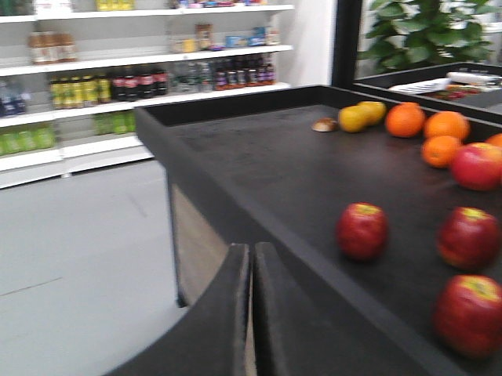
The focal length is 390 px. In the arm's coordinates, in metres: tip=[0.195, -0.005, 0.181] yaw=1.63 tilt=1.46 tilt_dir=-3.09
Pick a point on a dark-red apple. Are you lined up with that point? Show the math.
Dark-red apple: pixel (361, 231)
Spot straight below the gripper: below the picture
Error right in the picture ~ 0.158 m
Error up in the picture ~ 0.337 m
Picture right, in the arm's axes = (cos(yaw), sin(yaw)) = (cos(1.63), sin(1.63)) = (-0.059, 0.998)
Picture up, in the arm's axes = (-sin(yaw), cos(yaw)) = (-0.998, -0.059)
Move = error right * picture right + error up * picture up = 0.158 * (-0.059, 0.998) + 0.337 * (-0.998, -0.059) = (-0.346, 0.138) m
Target = tip + move = (0.195, -0.005) + (-0.346, 0.138) = (-0.151, 0.133) m
Distance to move = sqrt((-0.346)**2 + 0.138**2) = 0.373 m
Lined up (within 0.02 m)? 0.373 >= 0.02, so no
